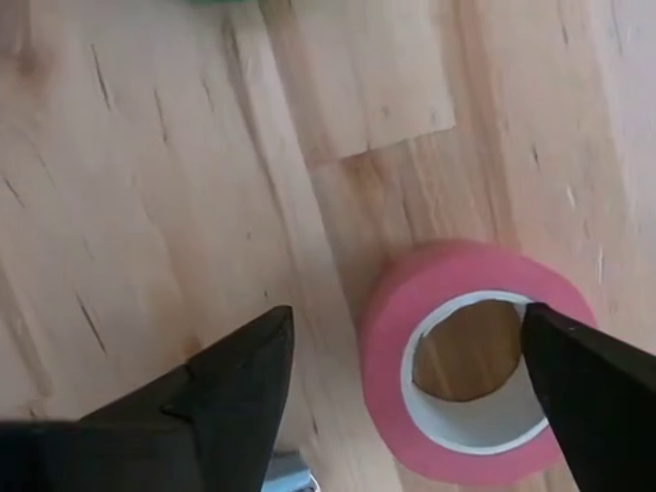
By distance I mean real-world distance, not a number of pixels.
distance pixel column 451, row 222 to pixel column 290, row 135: 5.1 centimetres
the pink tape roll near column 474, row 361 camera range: 12.8 centimetres
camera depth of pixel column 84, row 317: 13.2 centimetres
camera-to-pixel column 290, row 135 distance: 12.2 centimetres
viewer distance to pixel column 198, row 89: 12.1 centimetres
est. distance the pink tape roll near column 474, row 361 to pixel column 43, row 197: 13.0 centimetres
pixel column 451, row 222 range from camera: 12.3 centimetres
